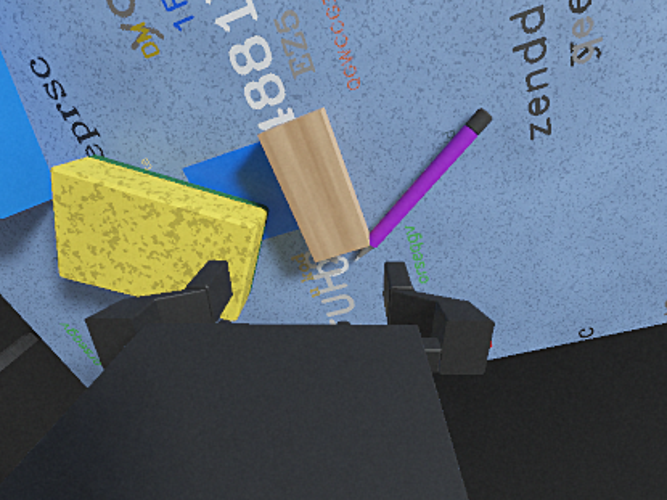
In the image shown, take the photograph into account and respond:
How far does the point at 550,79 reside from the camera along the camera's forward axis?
179 millimetres

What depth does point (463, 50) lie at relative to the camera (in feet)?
0.58

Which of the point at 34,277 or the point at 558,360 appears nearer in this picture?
the point at 34,277

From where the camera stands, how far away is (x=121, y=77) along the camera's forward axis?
194 mm

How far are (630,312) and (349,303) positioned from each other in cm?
20.9

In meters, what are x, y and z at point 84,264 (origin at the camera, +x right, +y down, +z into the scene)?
(-0.150, 0.009, 0.211)

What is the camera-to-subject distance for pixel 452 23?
0.17 meters

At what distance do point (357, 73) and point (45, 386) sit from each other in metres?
2.08

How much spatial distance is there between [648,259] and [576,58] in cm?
14.7

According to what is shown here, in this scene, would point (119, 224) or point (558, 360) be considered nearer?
point (119, 224)

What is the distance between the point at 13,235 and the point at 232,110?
185mm

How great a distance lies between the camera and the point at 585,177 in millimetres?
202

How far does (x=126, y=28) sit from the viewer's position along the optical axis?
0.18 m

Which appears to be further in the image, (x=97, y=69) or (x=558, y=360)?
(x=558, y=360)

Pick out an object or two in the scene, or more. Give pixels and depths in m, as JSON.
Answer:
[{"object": "pen", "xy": [428, 179], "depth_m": 0.199}, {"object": "sponge", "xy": [150, 230], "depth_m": 0.198}, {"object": "block", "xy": [317, 184], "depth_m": 0.191}]

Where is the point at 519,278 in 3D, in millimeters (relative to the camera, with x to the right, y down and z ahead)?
(134, 21, 236)

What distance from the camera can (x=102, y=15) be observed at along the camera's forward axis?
181mm

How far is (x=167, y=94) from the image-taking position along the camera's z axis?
19.6 cm
